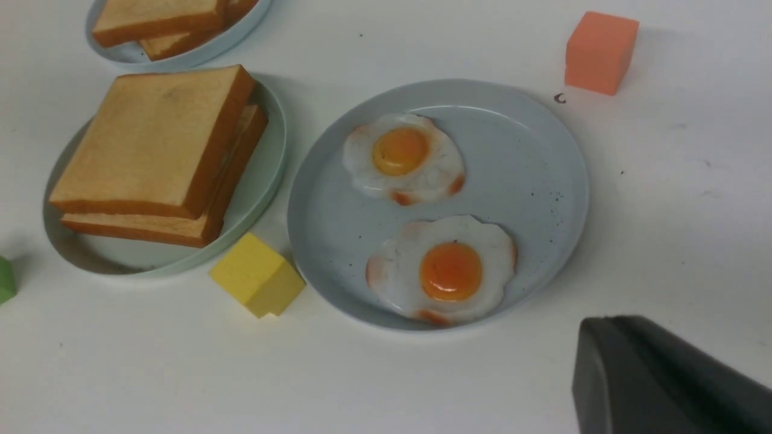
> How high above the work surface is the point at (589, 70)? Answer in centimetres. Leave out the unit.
1.9
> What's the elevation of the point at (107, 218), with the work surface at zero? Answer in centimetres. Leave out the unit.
2.1
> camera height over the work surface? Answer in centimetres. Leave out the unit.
29.7
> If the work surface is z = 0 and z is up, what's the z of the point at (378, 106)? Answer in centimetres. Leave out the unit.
1.5
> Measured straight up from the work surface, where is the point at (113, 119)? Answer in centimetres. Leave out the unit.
4.2
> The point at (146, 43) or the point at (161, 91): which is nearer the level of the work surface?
point at (146, 43)
